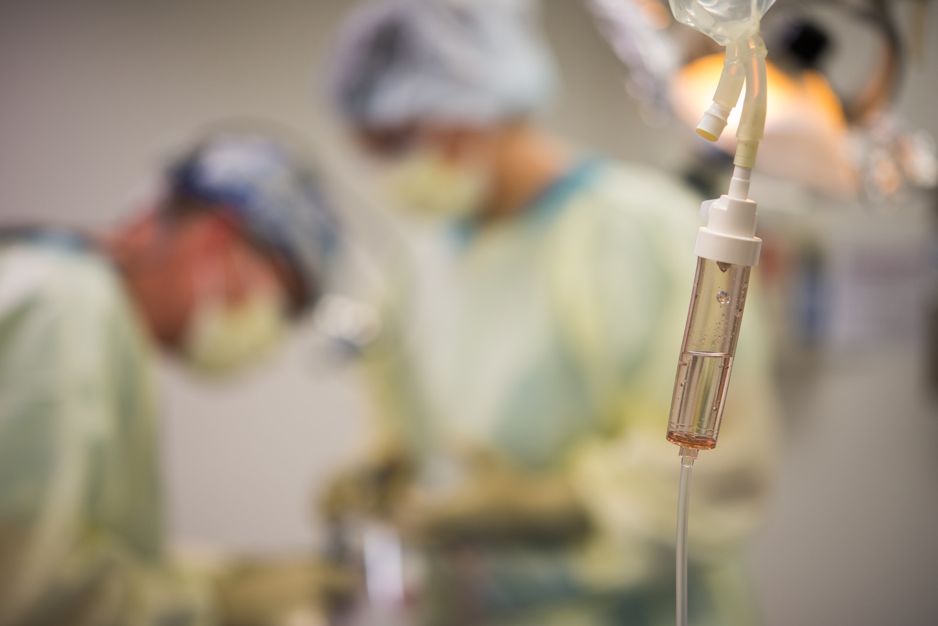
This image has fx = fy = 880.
1. Depth reading at the surgical face mask at column 436, row 185 in inches? Roughly is fine. Leave out the unit.
44
